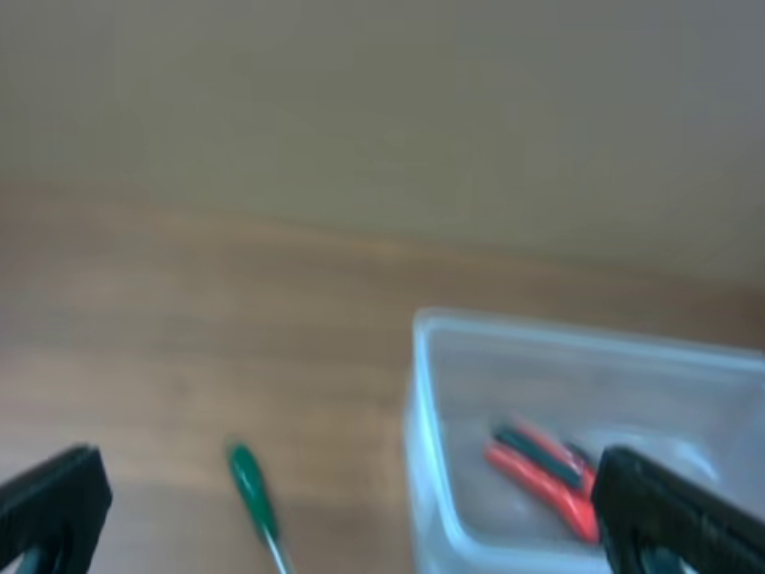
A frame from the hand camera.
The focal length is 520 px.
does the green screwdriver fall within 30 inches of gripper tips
Yes
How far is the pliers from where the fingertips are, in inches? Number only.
13.6
